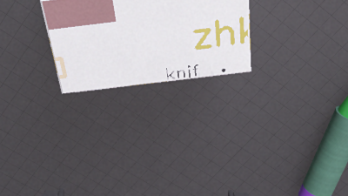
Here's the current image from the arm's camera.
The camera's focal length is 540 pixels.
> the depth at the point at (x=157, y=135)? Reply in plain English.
The depth of the point at (x=157, y=135) is 293 mm.
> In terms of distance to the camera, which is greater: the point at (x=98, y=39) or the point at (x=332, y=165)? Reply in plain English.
Between the point at (x=98, y=39) and the point at (x=332, y=165), the one lying at greater depth is the point at (x=332, y=165).
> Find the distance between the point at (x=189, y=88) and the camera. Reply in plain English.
Along the camera's viewing axis, the point at (x=189, y=88) is 280 mm out.
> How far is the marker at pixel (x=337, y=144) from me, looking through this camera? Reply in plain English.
The distance from the camera to the marker at pixel (x=337, y=144) is 284 mm.
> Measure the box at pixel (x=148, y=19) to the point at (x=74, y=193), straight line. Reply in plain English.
The distance separating the box at pixel (x=148, y=19) and the point at (x=74, y=193) is roughly 139 mm.
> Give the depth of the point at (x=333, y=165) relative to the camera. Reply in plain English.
The depth at the point at (x=333, y=165) is 289 mm.
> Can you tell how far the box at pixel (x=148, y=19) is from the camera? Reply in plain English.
The box at pixel (x=148, y=19) lies at roughly 211 mm from the camera.
